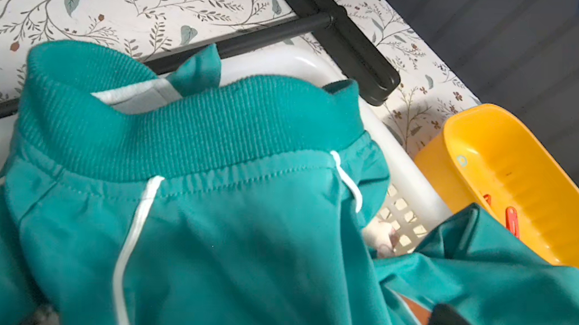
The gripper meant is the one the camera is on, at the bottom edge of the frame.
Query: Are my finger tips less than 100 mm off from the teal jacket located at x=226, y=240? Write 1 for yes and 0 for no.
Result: 1
